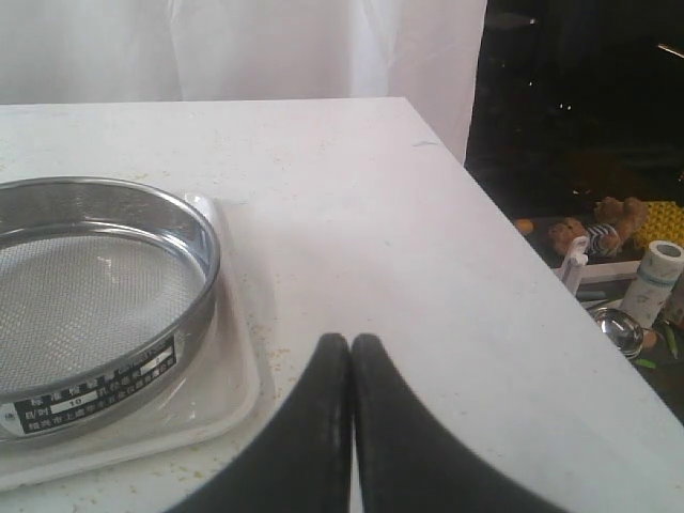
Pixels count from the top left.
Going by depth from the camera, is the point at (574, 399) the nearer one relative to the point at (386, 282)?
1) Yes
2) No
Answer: 1
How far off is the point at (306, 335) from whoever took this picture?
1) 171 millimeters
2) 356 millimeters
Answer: 2
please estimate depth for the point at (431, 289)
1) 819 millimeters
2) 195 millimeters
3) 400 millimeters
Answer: 3
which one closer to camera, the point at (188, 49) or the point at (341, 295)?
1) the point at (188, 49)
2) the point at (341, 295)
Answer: 2
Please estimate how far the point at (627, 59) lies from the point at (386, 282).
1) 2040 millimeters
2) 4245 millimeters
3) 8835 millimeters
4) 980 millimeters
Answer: 1
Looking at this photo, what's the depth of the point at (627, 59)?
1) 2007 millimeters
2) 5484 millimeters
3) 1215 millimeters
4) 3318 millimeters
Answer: 1
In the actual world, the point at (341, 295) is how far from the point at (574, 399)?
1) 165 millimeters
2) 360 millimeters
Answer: 1
